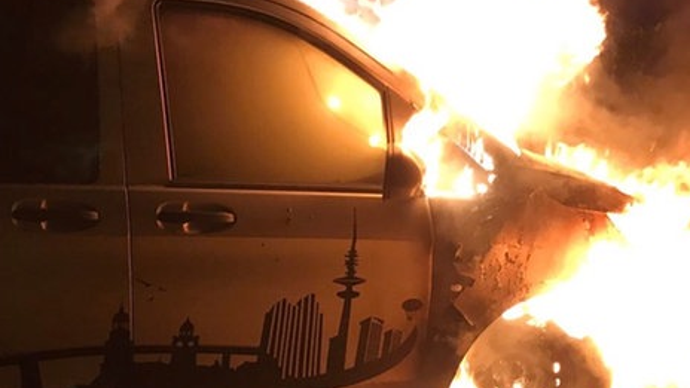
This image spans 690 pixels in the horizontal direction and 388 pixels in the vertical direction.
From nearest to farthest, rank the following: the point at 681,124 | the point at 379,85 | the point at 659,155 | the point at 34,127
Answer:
1. the point at 34,127
2. the point at 379,85
3. the point at 659,155
4. the point at 681,124

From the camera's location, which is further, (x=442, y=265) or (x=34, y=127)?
(x=442, y=265)

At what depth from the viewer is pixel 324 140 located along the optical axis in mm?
3230

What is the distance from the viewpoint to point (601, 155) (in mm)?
4604

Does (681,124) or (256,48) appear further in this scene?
(681,124)

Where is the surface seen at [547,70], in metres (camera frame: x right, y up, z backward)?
(1.19, 0.73, -5.10)

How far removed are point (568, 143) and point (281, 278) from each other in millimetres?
2413

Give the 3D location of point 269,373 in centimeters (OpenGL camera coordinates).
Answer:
(-28, -68, -316)

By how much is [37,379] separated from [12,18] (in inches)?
50.2

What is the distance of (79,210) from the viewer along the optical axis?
2820mm

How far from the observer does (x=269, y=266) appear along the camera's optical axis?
3.07 m

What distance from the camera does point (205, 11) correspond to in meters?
3.15

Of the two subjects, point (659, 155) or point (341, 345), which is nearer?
point (341, 345)

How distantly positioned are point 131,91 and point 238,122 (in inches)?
16.2

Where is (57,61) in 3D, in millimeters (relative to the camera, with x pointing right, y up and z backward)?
(-1017, 469, -2905)

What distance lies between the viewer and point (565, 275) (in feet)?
12.2

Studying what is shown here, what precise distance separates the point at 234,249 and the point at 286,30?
2.88 feet

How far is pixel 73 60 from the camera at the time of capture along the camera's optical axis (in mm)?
2922

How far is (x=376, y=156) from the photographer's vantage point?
10.8 feet

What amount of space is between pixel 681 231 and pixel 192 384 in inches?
112

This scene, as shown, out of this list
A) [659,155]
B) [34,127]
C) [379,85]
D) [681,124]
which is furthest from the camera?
[681,124]

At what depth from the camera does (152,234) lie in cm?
291

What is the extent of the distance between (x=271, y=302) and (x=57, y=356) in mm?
784
